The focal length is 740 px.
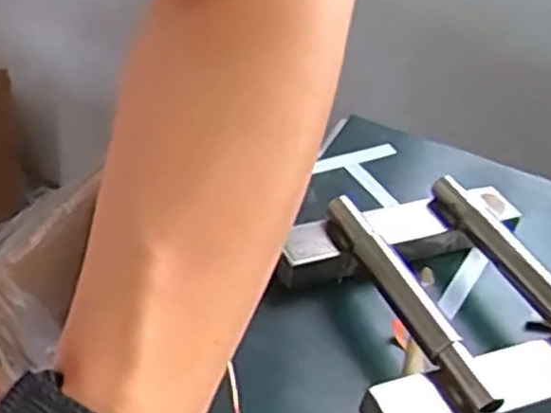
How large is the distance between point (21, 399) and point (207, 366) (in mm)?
51

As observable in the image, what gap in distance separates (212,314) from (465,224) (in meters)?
0.402

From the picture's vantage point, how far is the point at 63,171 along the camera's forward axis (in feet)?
5.066

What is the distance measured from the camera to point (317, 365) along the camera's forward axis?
499 mm

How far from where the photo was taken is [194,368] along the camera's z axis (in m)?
0.194

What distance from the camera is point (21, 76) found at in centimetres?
144.4

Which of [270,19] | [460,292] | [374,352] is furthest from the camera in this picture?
[460,292]

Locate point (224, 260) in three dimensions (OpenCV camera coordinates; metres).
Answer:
(-0.014, 0.014, 0.199)

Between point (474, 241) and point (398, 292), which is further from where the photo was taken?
point (474, 241)

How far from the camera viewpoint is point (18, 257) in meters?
0.910

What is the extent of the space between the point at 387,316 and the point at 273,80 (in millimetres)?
352

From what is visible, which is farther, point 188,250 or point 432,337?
point 432,337

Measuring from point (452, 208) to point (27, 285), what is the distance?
1.920ft

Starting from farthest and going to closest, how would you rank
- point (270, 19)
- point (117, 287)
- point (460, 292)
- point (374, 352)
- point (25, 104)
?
point (25, 104), point (460, 292), point (374, 352), point (270, 19), point (117, 287)

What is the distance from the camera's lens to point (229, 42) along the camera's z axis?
22.0 cm

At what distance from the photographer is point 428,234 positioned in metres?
0.592

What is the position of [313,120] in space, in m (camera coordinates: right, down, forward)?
(0.011, -0.025, 0.220)

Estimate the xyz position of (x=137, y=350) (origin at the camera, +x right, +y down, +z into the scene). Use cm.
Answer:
(-3.4, 3.6, 18.1)

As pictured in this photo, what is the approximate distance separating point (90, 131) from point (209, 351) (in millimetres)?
1252

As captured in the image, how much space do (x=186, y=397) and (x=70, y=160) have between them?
1.391m

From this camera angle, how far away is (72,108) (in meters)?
1.397

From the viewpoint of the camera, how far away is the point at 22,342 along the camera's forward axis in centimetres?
91.6

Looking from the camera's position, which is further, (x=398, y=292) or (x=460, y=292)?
(x=460, y=292)
